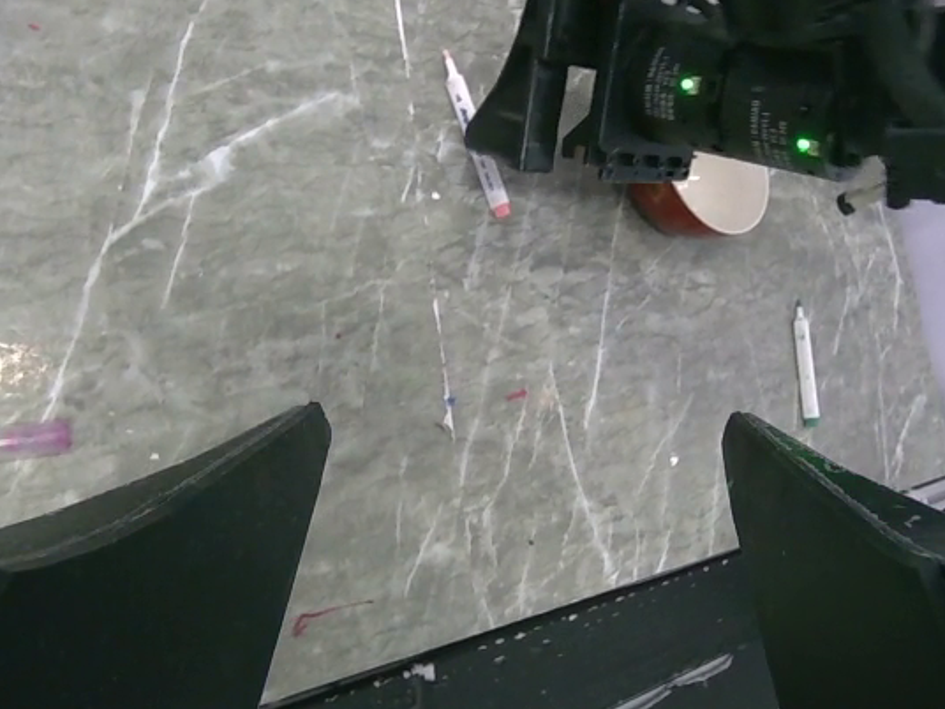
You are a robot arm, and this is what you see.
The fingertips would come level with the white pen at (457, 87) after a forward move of 32.2 cm.
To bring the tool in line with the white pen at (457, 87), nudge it left.
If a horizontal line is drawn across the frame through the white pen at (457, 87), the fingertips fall below it.
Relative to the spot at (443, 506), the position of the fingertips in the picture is higher.
